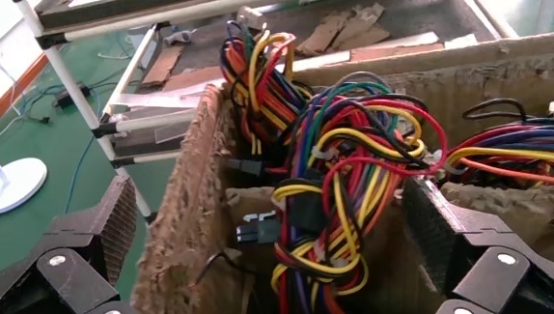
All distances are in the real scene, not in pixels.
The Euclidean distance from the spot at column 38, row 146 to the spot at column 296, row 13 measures 5.4 ft.
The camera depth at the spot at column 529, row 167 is 0.6 ft.
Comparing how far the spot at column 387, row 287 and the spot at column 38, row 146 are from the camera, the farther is the spot at column 38, row 146.
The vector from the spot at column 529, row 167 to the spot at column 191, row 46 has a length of 5.0 ft.
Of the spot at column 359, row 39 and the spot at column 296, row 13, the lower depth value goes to the spot at column 359, row 39.
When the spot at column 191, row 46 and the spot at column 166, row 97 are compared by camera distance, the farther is the spot at column 191, row 46.
